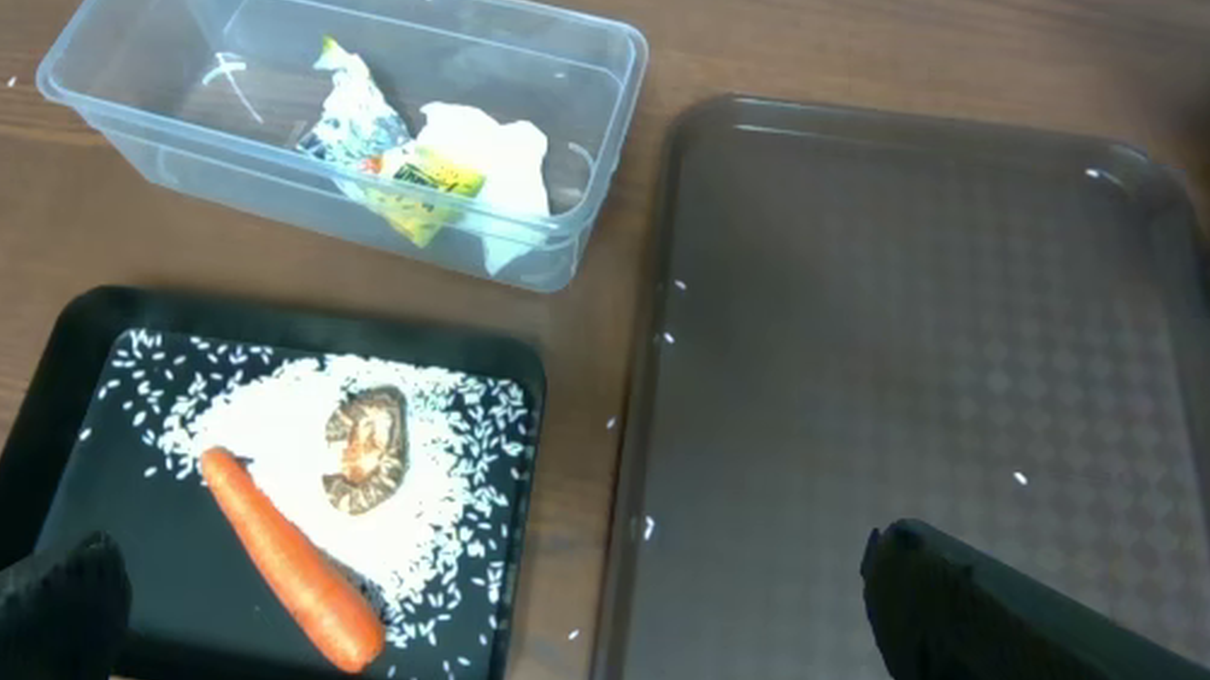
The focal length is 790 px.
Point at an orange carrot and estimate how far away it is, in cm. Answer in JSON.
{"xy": [324, 601], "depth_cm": 36.5}
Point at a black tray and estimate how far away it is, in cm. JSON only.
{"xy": [215, 640], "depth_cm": 38.4}
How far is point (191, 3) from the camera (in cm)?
50.4
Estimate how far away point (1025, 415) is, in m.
0.406
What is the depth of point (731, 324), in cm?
43.8
